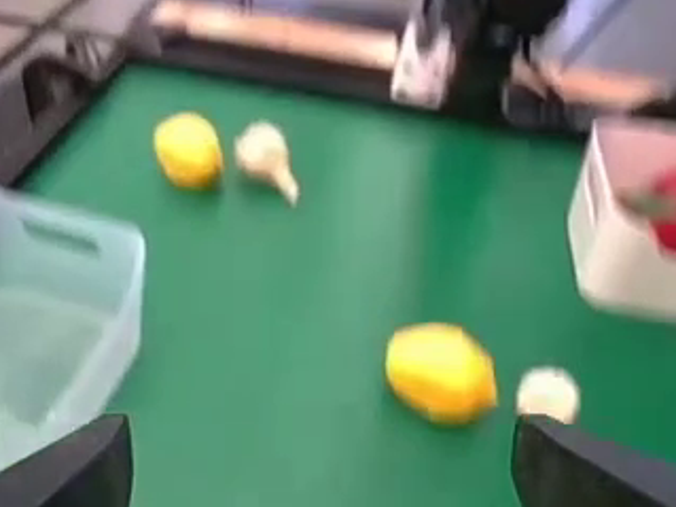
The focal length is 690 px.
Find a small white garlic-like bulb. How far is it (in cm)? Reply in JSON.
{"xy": [547, 391], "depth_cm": 42.4}
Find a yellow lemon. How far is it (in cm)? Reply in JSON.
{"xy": [185, 132], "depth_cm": 58.6}
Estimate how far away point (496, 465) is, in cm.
41.8
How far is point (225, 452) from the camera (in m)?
0.41
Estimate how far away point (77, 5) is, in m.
3.02
